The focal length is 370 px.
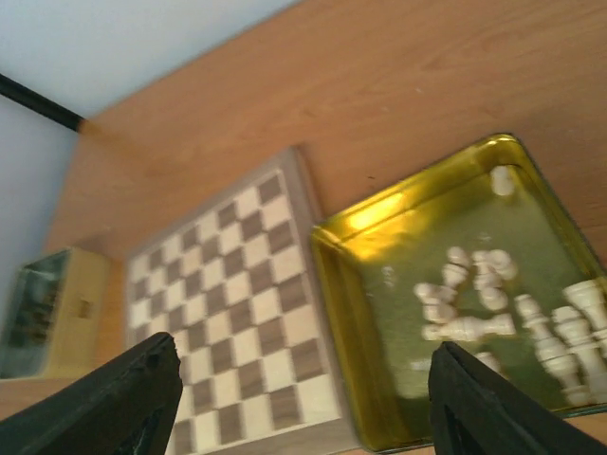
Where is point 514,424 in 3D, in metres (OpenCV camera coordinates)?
(0.035, 0.033, 0.060)

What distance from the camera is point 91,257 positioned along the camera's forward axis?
1.800ft

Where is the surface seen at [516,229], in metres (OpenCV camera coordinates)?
(0.156, 0.003, 0.270)

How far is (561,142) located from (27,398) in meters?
0.737

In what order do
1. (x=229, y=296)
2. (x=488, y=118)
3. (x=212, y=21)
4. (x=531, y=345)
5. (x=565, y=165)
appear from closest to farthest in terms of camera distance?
(x=531, y=345) → (x=565, y=165) → (x=488, y=118) → (x=229, y=296) → (x=212, y=21)

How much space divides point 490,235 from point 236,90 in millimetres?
399

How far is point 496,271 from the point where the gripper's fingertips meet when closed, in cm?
20.9

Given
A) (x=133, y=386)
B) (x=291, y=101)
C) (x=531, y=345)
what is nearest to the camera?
(x=133, y=386)

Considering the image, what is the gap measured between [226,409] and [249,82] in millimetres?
410

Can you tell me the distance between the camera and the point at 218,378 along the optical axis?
0.350 meters

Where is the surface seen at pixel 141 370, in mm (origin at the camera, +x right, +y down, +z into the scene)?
(-34, 31, 78)

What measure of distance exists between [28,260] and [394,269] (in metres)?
0.773

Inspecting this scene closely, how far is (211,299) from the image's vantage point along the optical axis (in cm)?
38.9

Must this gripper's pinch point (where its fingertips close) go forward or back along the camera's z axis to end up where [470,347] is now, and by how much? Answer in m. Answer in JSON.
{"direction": "forward", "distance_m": 0.165}

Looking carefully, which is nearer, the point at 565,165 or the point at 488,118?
the point at 565,165

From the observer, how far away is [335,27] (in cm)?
45.7

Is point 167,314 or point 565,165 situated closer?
point 565,165

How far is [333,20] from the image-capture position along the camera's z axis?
463mm

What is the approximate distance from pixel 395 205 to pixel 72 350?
46.8 centimetres

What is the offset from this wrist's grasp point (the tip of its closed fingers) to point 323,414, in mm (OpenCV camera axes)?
(14, 112, 187)

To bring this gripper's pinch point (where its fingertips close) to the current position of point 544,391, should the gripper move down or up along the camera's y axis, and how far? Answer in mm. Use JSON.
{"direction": "down", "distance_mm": 70}

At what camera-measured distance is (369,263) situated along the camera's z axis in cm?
32.7

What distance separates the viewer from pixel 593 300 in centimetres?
22.0

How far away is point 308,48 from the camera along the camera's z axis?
0.471 meters

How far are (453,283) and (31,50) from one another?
80.2 centimetres

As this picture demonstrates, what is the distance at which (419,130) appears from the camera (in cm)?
34.5

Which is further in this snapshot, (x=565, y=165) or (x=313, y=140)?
(x=313, y=140)
